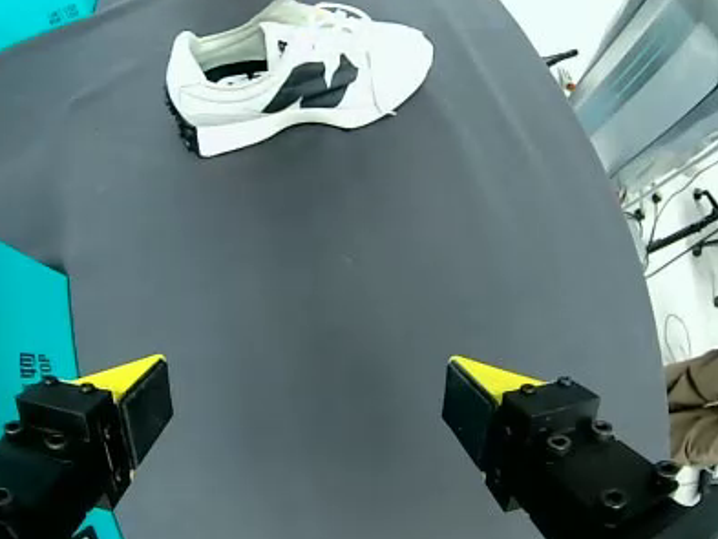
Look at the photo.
**Question:** Determine whether the spot at column 516, row 41 or the shoe at pixel column 298, row 81 is closer to the camera. Reply in plain English.
**Answer:** Depth-wise, of the spot at column 516, row 41 and the shoe at pixel column 298, row 81, the nearer is the shoe at pixel column 298, row 81.

**Question:** camera to the spot at column 46, row 154 distance pls
Roughly is fine. Reply in plain English.
**Answer:** Looking through the camera, the spot at column 46, row 154 is about 0.32 meters away.

**Question:** How long would a straight line from the shoe at pixel column 298, row 81 to the spot at column 459, row 274 be? Roughly is fine. Reply in plain English.
**Answer:** Measured point to point, the shoe at pixel column 298, row 81 and the spot at column 459, row 274 are 0.24 meters apart.

**Question:** camera to the spot at column 373, row 236 distance pls
Roughly is fine. Reply in plain English.
**Answer:** In this image, the depth of the spot at column 373, row 236 is roughly 0.36 meters.

**Question:** Determine whether the spot at column 459, row 274 is positioned at a distance of less than 0.1 meters from the camera. Yes or no?
**Answer:** No.

